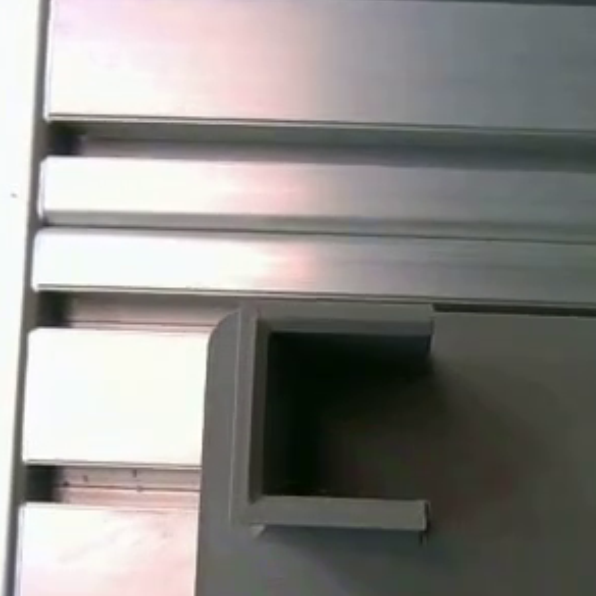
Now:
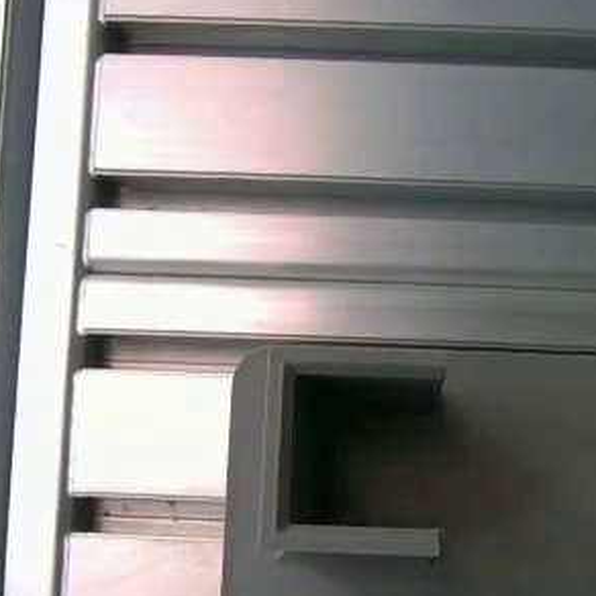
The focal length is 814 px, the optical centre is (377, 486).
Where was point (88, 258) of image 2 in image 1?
[44, 209]
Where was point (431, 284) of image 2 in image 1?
[417, 237]
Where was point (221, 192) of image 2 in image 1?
[190, 138]
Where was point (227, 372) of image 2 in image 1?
[196, 331]
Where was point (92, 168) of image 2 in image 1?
[47, 113]
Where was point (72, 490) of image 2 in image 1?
[27, 458]
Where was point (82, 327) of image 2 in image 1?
[37, 283]
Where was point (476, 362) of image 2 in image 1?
[465, 320]
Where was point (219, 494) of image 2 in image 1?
[186, 463]
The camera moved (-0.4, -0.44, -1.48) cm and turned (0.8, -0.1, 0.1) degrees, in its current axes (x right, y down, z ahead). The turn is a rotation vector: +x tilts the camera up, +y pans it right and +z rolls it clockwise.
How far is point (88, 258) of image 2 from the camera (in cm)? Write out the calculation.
In image 1: (44, 209)
Lens distortion: small
Corrected for the turn = (44, 209) rotated by (-0.8, 0.1, -0.1) degrees = (47, 222)
Shift in x = 47 - 88 = -41 px
Pixels from centre = 47 - 377 = -330 px
Depth = (focal length * move right - pixels from centre * move ahead) / shift = (814 * (-0.4) - (-330) * (-1.48)) / (-41) = (-325.6 - 488.4) / (-41) = -814 / (-41) = 19.9 cm
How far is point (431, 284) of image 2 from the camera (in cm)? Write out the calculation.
In image 1: (417, 237)
Lens distortion: small
Corrected for the turn = (417, 237) rotated by (-0.8, 0.1, -0.1) degrees = (418, 249)
Shift in y = 249 - 284 = -35 px
Pixels from centre = 249 - 486 = -237 px
Depth = (focal length * move down - pixels from centre * move ahead) / shift = (814 * (-0.44) - (-237) * (-1.48)) / (-35) = (-358.16 - 350.76) / (-35) = -708.92 / (-35) = 20.3 cm
